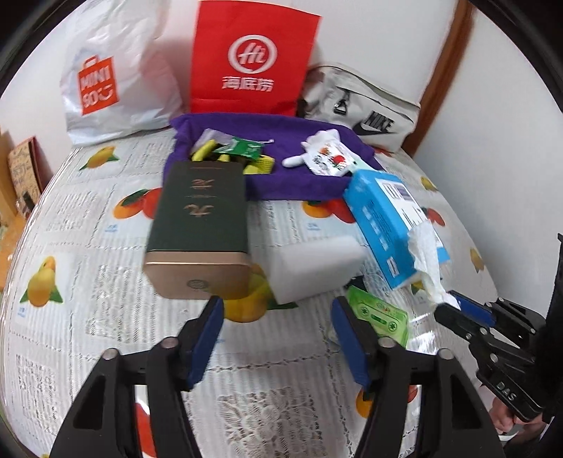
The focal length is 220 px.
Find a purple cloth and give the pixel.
(x=306, y=176)
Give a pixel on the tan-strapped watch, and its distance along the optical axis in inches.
I don't see any tan-strapped watch in this image.
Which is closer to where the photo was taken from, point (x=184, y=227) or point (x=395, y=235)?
point (x=184, y=227)
